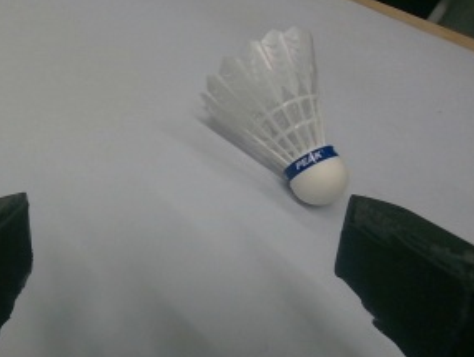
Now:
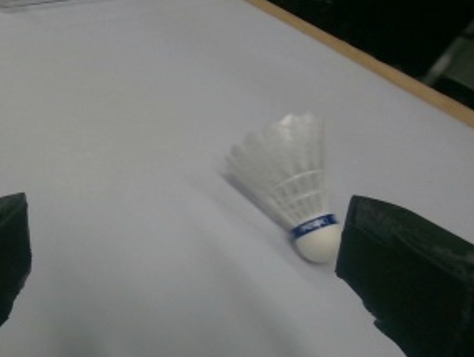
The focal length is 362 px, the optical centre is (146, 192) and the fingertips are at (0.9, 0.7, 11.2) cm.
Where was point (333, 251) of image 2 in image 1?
[336, 189]
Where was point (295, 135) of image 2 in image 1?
[280, 54]
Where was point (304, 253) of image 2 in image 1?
[302, 196]
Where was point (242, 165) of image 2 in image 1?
[221, 99]
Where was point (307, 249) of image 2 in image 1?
[304, 191]
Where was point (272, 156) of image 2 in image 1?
[254, 83]
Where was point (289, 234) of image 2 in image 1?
[282, 178]
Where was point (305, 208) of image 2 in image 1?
[298, 142]
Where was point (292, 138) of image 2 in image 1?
[276, 59]
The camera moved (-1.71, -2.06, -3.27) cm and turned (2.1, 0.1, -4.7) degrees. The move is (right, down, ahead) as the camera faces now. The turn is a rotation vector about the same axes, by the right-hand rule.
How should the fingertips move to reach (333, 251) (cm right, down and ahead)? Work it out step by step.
Match in image 1: (336, 189)
Lens distortion: small
Corrected for the turn = (336, 189) rotated by (-2.1, -0.1, 4.7) degrees = (334, 218)
Disparity in y = 218 - 251 = -33 px
Pixels from centre = 218 - 192 = 26 px
Depth = (focal length × move down - pixels from centre × move ahead) / disparity = (362 × (-2.06) - 26 × (-3.27)) / (-33) = (-745.72 - (-85.02)) / (-33) = -660.7 / (-33) = 20.0 cm
Right of the camera = (x - centre x) × depth / focal length = (333 - 146) × 20.0 / 362 = 10.3 cm
Down from the camera = (y - centre y) × depth / focal length = (251 - 192) × 20.0 / 362 = 3.3 cm
From the fingertips = (right, down, depth) - fingertips = (10.3, 3.3, 20.0) - (0.9, 0.7, 11.2) = (9.4, 2.6, 8.8) cm
Would the fingertips close on that exact spot? no
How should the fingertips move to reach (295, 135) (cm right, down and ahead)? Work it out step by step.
Match in image 1: (280, 54)
Lens distortion: small
Corrected for the turn = (280, 54) rotated by (-2.1, -0.1, 4.7) degrees = (288, 80)
Disparity in y = 80 - 135 = -55 px
Pixels from centre = 80 - 192 = -112 px
Depth = (focal length × move down - pixels from centre × move ahead) / disparity = (362 × (-2.06) - (-112) × (-3.27)) / (-55) = (-745.72 - 366.24) / (-55) = -1111.96 / (-55) = 20.2 cm
Right of the camera = (x - centre x) × depth / focal length = (295 - 146) × 20.2 / 362 = 8.3 cm
Down from the camera = (y - centre y) × depth / focal length = (135 - 192) × 20.2 / 362 = -3.2 cm
From the fingertips = (right, down, depth) - fingertips = (8.3, -3.2, 20.2) - (0.9, 0.7, 11.2) = (7.4, -3.9, 9.0) cm
Would the fingertips close on that exact spot? no
